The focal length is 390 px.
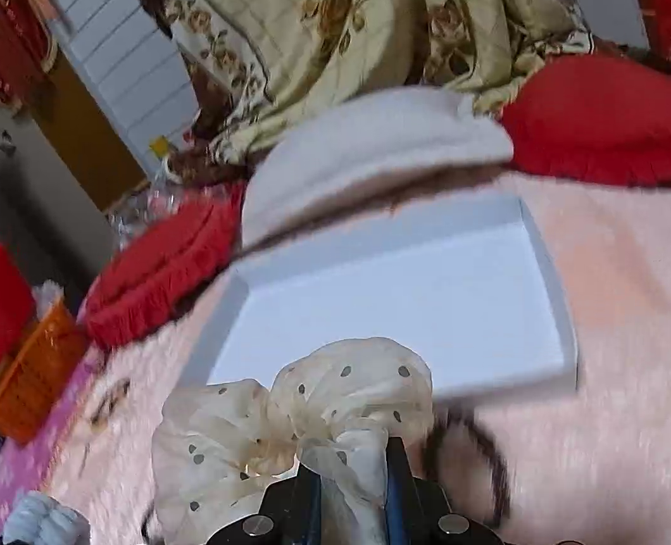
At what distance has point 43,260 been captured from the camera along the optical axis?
1277 millimetres

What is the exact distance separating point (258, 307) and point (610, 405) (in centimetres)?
36.3

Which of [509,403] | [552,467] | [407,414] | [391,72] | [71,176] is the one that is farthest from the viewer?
[71,176]

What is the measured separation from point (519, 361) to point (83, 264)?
199.7cm

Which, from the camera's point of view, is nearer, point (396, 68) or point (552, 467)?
point (552, 467)

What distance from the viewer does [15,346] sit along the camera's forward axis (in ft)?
1.749

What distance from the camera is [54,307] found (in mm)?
608

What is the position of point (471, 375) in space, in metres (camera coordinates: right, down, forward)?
(0.091, 0.067, 0.243)

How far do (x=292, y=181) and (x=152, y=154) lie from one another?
104.7cm

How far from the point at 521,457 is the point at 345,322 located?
0.198 m

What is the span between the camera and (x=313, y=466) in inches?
3.72

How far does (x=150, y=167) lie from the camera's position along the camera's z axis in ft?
4.343

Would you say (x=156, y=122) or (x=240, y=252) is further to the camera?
(x=156, y=122)

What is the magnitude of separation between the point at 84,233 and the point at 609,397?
6.310 feet

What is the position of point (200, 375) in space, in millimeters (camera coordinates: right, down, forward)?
(-138, 100, 370)

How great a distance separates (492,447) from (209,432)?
6.22 inches

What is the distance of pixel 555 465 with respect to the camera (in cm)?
16.9

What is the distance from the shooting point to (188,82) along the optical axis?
113.0 centimetres

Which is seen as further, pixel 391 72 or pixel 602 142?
pixel 391 72

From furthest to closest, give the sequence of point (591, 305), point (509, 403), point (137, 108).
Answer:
point (137, 108), point (591, 305), point (509, 403)

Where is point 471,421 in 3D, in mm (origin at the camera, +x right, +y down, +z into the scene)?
(83, 87, 212)

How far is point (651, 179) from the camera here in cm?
30.0

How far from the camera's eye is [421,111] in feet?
1.500
